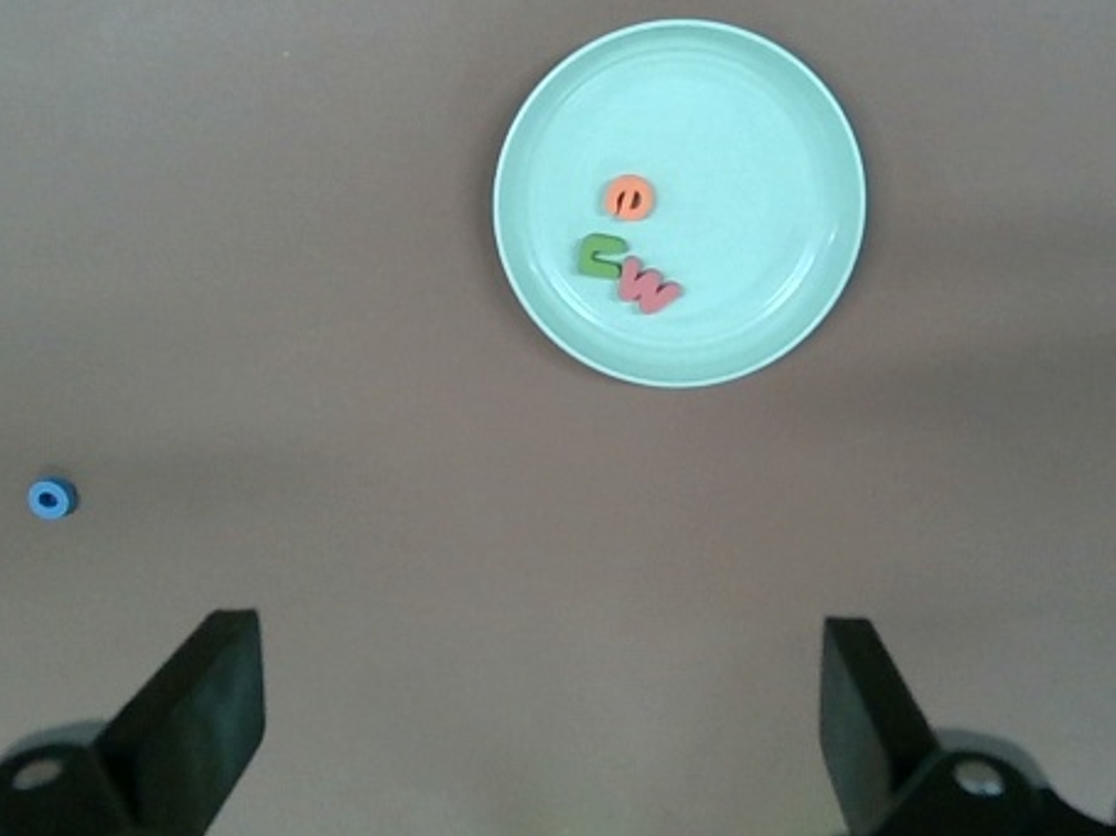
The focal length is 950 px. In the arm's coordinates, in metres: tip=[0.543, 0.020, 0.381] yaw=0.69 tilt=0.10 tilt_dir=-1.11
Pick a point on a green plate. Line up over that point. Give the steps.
Green plate: at (768, 153)
Where the gripper would land: (603, 252)
Error right in the picture ≈ 0.091 m
Error up in the picture ≈ 0.053 m
Picture right, in the arm's axes = (cos(yaw), sin(yaw)) = (cos(0.69), sin(0.69)) = (0.771, 0.637)
Picture up, in the arm's axes = (-sin(yaw), cos(yaw)) = (-0.637, 0.771)
Move = error right * picture right + error up * picture up = 0.091 * (0.771, 0.637) + 0.053 * (-0.637, 0.771) = (0.036, 0.099) m
Goal = tip + move = (0.543, 0.020) + (0.036, 0.099) = (0.579, 0.119) m
Length of the move = sqrt(0.036^2 + 0.099^2) = 0.105 m
Lined up already (within 0.02 m)? 0.105 >= 0.02, so no
